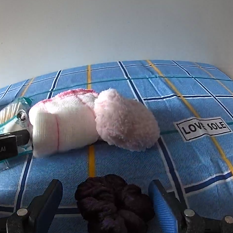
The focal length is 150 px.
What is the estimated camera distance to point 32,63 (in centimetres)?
34.9

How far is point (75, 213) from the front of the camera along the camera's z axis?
105 millimetres

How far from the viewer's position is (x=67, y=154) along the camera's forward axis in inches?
6.21

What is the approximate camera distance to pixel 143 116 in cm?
14.8

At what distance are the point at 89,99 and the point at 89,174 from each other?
9.6 centimetres

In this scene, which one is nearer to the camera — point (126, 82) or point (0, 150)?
point (0, 150)

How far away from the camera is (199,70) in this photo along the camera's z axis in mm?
352

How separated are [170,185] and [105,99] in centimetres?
10.6

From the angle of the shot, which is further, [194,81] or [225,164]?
[194,81]

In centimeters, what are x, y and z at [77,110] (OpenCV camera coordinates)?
(-4.3, -0.7, 16.0)

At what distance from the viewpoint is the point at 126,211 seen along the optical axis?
0.09m

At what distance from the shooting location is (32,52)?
332 mm

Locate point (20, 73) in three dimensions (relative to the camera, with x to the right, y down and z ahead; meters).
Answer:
(-0.265, -0.135, 0.356)

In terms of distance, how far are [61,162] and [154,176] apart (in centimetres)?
9.8

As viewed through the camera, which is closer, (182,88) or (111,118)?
(111,118)

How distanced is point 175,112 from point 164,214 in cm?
15.8

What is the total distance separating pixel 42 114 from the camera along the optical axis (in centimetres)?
13.6

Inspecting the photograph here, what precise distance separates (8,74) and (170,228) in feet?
1.59

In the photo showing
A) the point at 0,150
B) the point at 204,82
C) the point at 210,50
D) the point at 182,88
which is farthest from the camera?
the point at 210,50

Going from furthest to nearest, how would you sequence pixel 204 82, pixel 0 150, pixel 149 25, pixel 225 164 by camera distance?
pixel 149 25, pixel 204 82, pixel 225 164, pixel 0 150

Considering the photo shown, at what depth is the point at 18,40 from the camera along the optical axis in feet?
0.99

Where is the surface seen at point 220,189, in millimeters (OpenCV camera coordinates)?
(106, 65, 110)

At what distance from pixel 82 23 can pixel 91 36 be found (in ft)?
0.14
